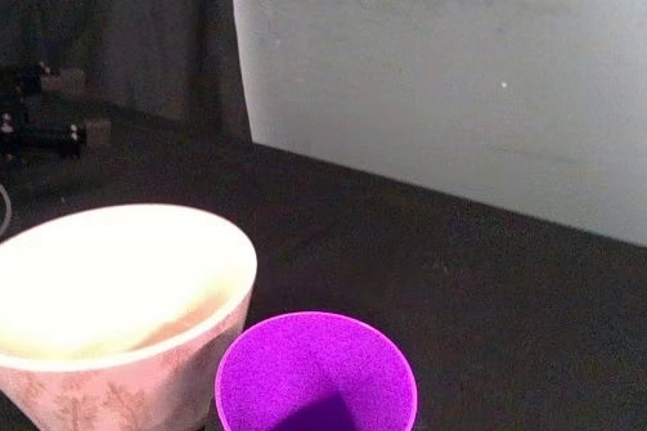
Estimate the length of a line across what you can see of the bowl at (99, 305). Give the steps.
Real span ≈ 12.9 cm
Edge pixels: (18, 408), (224, 219)
Apparent span = √((224 - 18)² + (408 - 219)²) = 280 px
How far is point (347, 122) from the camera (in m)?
0.876
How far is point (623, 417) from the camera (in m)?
0.248
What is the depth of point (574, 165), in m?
0.666
